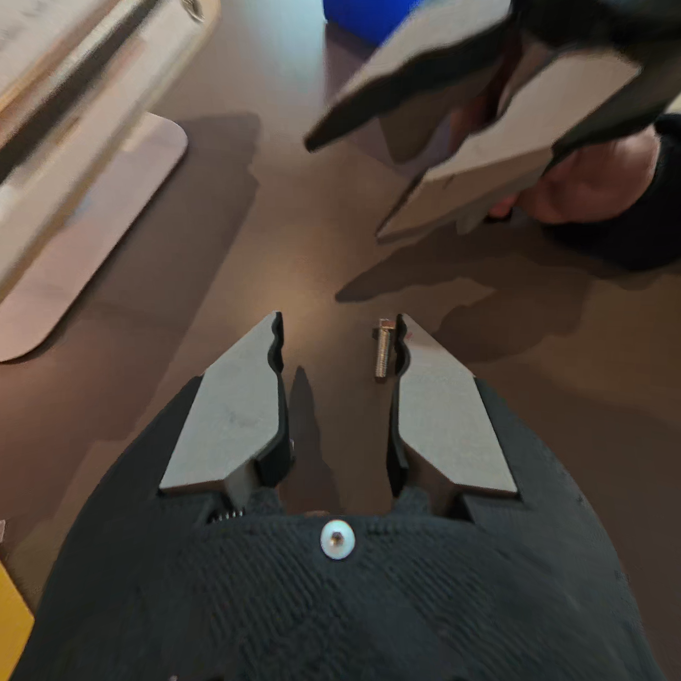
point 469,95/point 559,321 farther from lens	point 559,321
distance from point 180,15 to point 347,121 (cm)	11.4
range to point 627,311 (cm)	21.5
